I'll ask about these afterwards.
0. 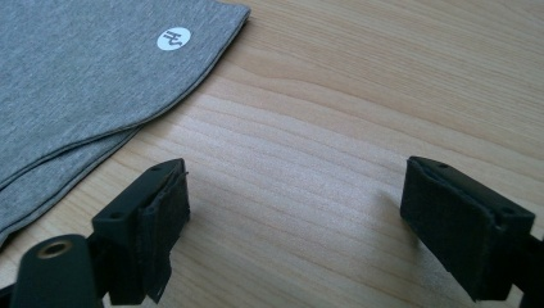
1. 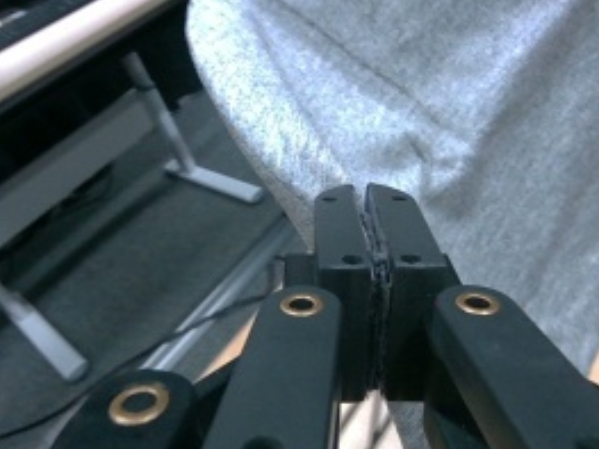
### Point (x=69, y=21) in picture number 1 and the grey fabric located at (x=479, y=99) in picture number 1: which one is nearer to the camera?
Should be the grey fabric located at (x=479, y=99) in picture number 1.

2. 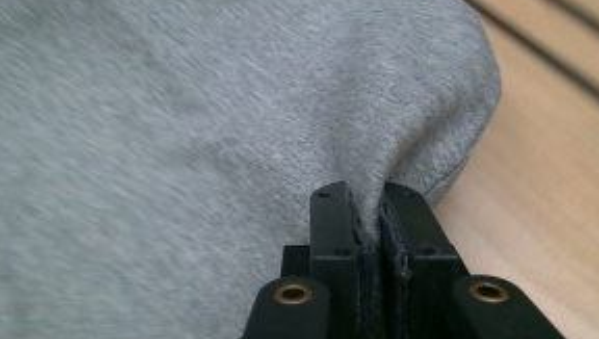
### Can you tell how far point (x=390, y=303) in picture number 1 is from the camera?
I'd estimate 8.6cm.

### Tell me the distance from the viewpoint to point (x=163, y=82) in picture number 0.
Roughly 13.3cm.

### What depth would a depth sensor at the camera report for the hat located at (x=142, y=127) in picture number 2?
18.2cm or so.

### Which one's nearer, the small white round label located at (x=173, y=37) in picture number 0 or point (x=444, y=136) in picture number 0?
Point (x=444, y=136) in picture number 0 is nearer.

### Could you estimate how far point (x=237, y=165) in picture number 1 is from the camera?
It's 191.2cm away.

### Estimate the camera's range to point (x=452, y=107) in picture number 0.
About 12.3cm from the camera.

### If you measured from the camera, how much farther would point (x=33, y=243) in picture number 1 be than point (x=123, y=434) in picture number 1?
Close to 184.4cm.

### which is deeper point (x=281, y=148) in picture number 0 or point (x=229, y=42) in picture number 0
That would be point (x=229, y=42) in picture number 0.

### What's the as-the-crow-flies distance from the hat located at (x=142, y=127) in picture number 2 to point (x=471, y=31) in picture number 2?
I'd say 12.7cm.

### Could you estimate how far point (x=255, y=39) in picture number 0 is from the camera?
About 14.9cm from the camera.

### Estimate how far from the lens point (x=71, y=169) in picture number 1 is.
Its depth is about 159.3cm.

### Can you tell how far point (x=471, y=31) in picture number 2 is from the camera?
15.0cm or so.

